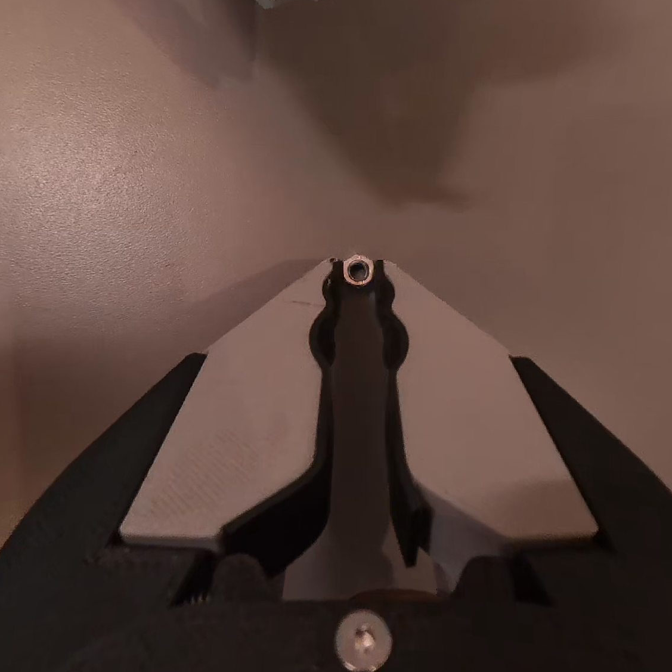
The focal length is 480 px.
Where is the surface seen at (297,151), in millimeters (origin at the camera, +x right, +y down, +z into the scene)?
(-12, -61, 156)

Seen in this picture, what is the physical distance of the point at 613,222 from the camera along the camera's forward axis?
0.16 m

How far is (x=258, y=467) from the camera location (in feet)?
0.24

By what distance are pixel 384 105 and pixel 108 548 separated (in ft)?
0.48

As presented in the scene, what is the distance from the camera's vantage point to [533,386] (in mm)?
87

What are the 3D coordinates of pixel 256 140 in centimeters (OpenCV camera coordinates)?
(-2.5, -6.5, 15.6)

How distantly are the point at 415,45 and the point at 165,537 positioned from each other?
0.538 ft

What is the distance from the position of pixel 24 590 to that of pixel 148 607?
0.052ft

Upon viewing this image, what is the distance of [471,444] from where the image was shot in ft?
0.25

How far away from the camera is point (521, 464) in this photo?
2.89 inches

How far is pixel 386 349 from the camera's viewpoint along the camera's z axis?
11.7cm

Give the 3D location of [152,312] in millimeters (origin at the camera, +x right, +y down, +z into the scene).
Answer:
(-56, -8, 153)

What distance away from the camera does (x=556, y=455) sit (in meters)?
0.07

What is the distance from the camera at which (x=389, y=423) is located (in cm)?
8.2

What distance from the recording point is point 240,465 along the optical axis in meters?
0.07
